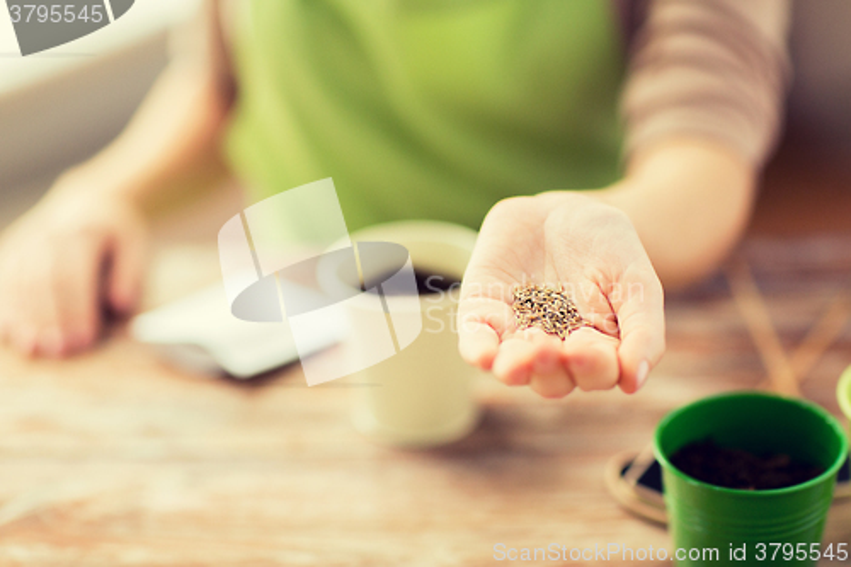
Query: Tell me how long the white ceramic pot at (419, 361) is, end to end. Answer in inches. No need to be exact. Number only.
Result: 5
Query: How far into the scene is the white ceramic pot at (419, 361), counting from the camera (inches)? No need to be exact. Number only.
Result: 21
